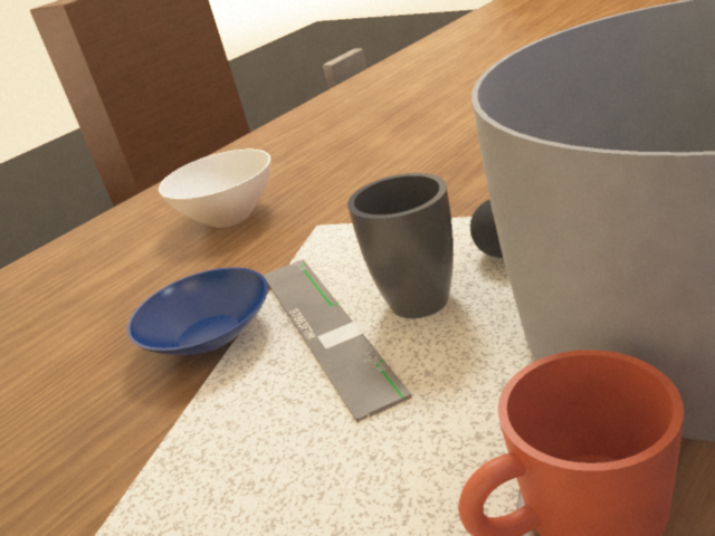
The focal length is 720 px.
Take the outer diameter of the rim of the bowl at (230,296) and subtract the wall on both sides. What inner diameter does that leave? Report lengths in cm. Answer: 9.6
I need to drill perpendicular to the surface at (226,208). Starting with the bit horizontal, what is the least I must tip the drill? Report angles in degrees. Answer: 33
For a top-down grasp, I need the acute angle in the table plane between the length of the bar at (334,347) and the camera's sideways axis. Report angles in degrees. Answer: 68
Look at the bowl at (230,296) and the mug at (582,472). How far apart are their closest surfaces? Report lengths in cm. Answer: 20.7
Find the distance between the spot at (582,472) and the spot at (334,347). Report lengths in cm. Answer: 22.0
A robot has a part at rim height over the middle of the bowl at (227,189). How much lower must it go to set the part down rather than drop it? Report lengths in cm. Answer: 4.5
